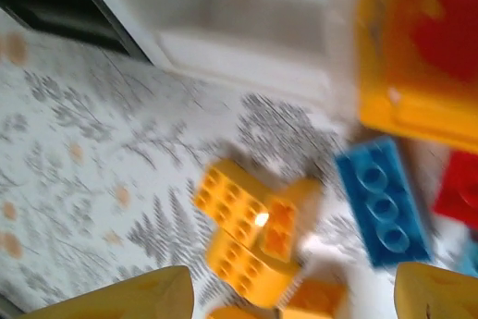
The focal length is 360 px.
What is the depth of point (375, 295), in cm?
21.1
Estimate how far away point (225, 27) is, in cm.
21.6
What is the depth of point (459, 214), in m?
0.164
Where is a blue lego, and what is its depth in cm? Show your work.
Location: (373, 175)
Opposite edges: (354, 217), (415, 195)
Size in pixels = √((415 − 354)² + (217 − 195)²) = 65 px
Actual size ≈ 3.2 cm
Depth = focal length × actual size ÷ size in pixels = 360 × 3.2 ÷ 65 = 17.7 cm
